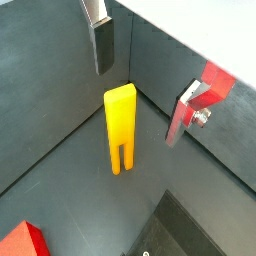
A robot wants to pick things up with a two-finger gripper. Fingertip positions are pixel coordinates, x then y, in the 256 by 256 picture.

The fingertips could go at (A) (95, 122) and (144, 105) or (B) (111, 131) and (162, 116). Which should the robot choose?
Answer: A

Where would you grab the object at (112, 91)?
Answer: [[103, 106], [139, 125]]

